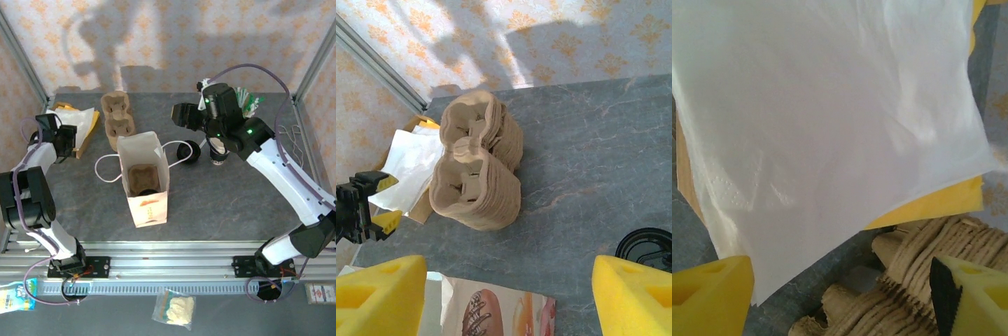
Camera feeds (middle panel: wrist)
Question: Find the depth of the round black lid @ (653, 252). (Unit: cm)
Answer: 34.9

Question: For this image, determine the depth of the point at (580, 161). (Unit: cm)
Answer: 49.6

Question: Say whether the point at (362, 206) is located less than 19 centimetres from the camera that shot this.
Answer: no

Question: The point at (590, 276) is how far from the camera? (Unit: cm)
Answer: 39.9

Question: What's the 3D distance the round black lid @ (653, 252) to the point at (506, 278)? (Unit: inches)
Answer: 9.0

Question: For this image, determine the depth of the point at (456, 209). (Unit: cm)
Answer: 39.1

